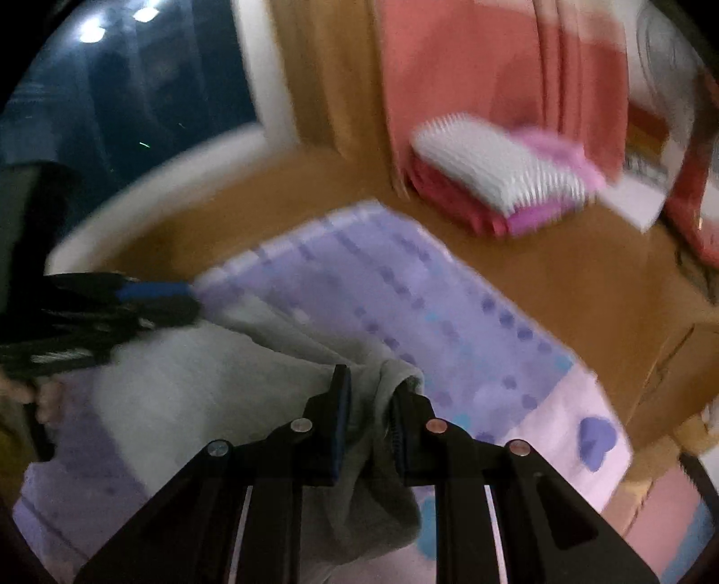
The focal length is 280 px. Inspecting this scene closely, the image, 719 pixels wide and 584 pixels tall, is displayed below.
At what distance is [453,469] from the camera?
0.06m

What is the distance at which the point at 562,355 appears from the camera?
0.16 m

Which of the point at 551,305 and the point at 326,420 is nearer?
the point at 326,420

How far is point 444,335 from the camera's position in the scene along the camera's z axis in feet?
0.63

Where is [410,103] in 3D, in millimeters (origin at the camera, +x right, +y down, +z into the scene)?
(68, -275, 307)

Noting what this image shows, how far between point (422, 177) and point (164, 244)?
1.135ft

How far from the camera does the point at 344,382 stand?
0.10 m

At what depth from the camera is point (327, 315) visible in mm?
216

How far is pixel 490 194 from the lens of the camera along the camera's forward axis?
249 mm

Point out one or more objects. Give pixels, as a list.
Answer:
- grey garment (202, 382)
- dark window (135, 90)
- pink curtain (494, 68)

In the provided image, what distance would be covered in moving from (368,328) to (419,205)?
0.23m

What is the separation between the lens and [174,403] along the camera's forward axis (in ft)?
0.47

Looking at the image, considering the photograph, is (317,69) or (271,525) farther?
(317,69)

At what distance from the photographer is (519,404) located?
0.15 m

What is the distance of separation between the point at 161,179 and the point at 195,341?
0.29 meters

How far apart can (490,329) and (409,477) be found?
15.5 centimetres

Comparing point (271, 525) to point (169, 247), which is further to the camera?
point (169, 247)

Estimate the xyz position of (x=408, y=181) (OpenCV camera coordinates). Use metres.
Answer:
(0.068, -0.178, 0.376)
